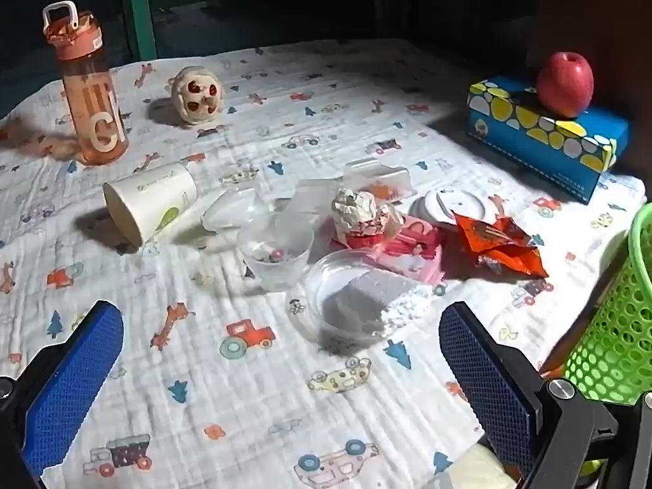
Suppose the white paper cup is dragged straight away from the white foam chunk. Which way does it move in the camera's view, right or left? Answer: left
If something were placed exactly halfway between the white foam chunk and the white paper cup, would it appear to the left of the white foam chunk? Answer: yes
